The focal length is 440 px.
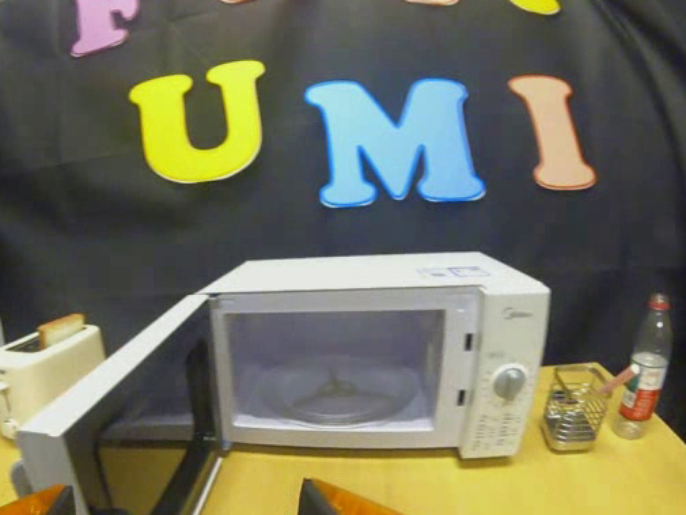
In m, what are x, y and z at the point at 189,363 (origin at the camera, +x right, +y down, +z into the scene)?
(-0.138, 0.111, 0.378)

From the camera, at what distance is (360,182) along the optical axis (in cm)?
88.3

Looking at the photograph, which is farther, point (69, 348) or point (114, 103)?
point (114, 103)

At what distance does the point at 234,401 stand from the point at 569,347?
0.730 metres

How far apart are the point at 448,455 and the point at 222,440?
0.907ft

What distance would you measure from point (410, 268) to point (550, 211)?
0.481 m

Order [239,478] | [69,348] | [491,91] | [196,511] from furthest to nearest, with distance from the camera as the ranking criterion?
[491,91]
[69,348]
[239,478]
[196,511]

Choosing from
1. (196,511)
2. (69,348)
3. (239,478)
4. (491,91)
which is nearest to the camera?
(196,511)

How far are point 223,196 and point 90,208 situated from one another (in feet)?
1.034

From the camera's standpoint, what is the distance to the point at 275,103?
34.48 inches

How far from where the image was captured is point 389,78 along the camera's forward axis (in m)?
0.861

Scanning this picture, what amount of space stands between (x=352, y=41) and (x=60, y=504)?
988 mm

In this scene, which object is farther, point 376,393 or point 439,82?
point 439,82

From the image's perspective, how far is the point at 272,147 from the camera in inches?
34.80

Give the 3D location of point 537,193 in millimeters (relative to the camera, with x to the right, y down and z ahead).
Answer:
(418, -160, 865)

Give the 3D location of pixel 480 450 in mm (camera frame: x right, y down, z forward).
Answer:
(174, 233, 449)

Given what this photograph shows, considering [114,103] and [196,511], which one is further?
[114,103]

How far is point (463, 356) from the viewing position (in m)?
0.454

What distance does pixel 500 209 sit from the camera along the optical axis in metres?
0.875

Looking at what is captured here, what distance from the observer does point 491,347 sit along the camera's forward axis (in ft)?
1.423

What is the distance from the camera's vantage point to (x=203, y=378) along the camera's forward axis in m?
0.420

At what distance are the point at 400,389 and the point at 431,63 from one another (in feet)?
2.389

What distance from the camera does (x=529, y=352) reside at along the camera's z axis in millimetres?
432
